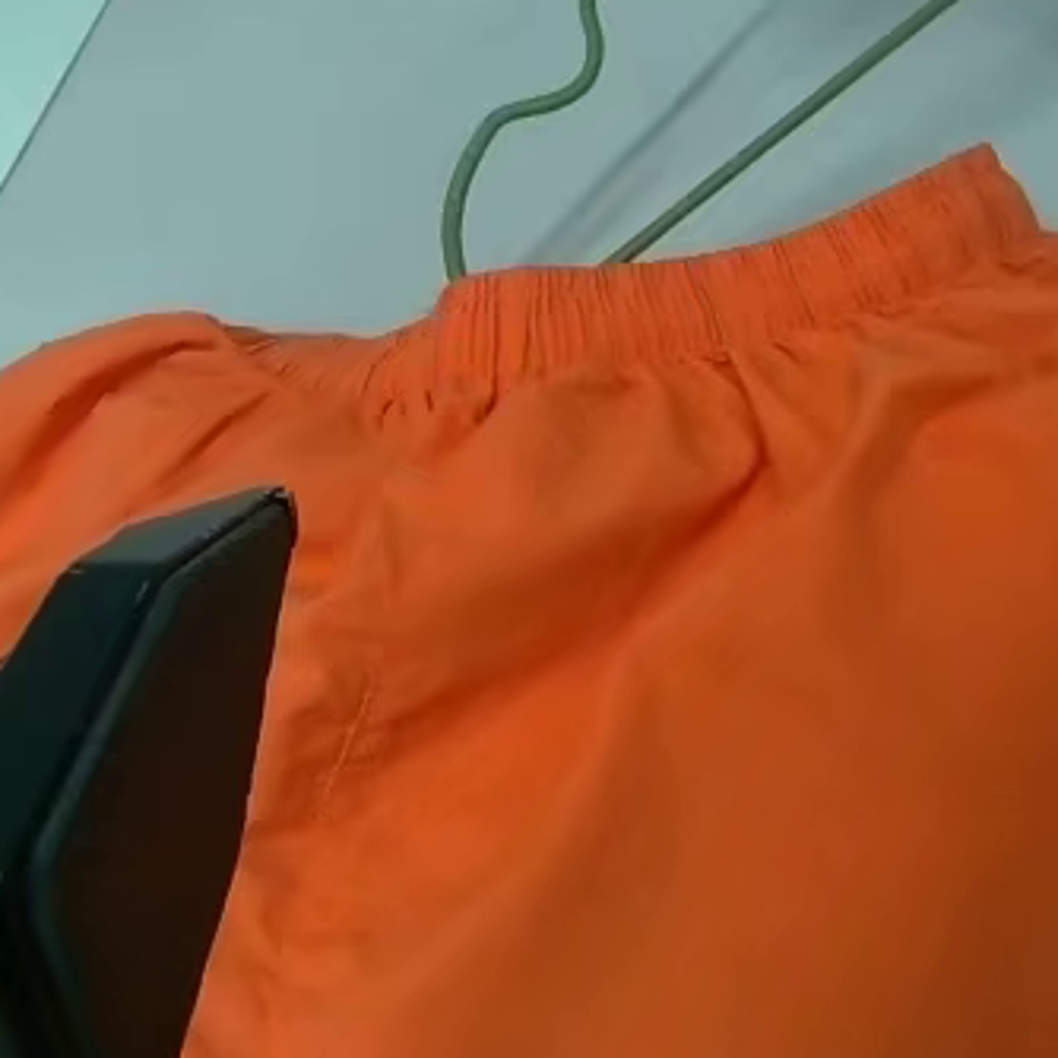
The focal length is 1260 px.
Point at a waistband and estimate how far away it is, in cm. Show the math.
Location: (505, 324)
Edge pixels: (322, 382), (1029, 203)
Apparent size = √((1029 − 322)² + (382 − 203)²) = 729 px
Real size ≈ 17.6 cm
Distance = focal length × real size ÷ apparent size = 1260 × 17.6 ÷ 729 = 30.4 cm
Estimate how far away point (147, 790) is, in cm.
7.3
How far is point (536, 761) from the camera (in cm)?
24.4
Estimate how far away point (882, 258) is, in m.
0.291
